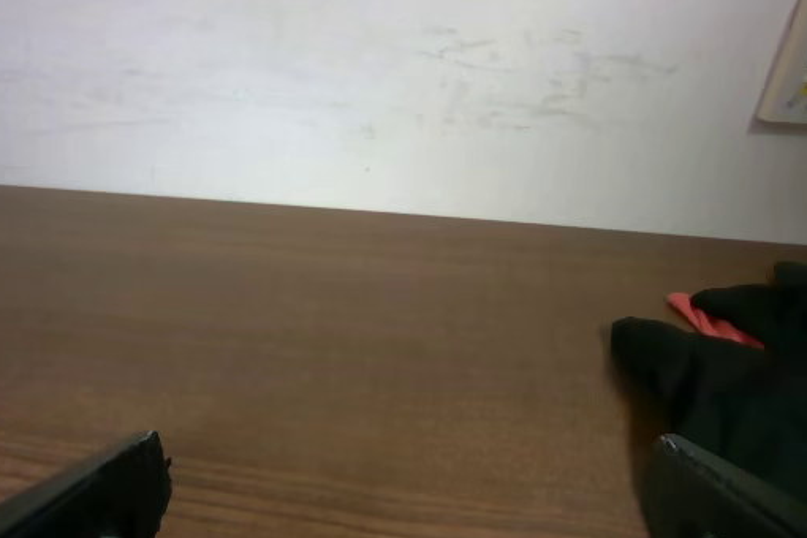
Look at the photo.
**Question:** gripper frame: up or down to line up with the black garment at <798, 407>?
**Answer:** down

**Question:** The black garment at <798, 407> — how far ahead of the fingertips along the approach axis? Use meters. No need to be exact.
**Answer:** 0.18

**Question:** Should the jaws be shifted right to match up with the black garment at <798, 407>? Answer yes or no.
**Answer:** yes

